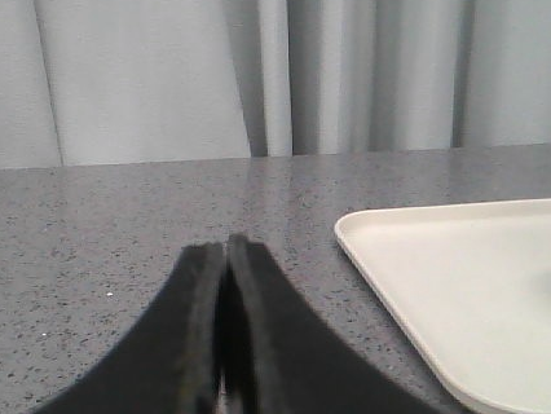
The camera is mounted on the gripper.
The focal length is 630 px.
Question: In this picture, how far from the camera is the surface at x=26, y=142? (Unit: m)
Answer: 0.593

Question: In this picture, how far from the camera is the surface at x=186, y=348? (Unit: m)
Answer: 0.081

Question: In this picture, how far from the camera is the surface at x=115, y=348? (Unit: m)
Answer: 0.081

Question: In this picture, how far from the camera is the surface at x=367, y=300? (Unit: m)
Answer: 0.366

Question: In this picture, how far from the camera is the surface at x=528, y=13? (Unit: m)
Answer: 0.658

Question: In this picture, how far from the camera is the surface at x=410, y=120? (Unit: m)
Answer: 0.676

